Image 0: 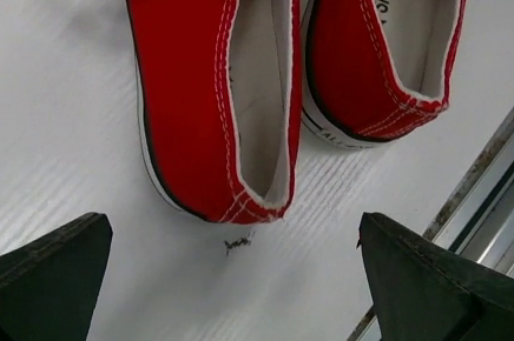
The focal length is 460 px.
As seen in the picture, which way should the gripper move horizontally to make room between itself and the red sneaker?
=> left
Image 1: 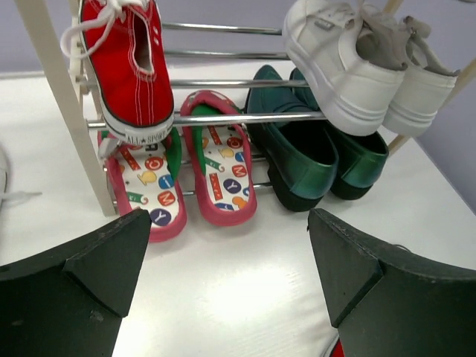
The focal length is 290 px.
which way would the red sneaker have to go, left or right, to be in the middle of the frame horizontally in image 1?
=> right
